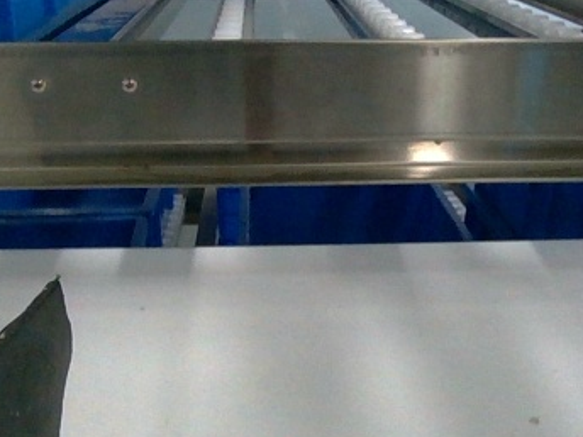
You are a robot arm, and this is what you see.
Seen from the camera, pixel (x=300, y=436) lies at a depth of 38.5 centimetres.
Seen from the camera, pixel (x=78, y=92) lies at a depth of 41.0 centimetres.
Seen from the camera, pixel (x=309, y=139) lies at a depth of 42.9 centimetres.
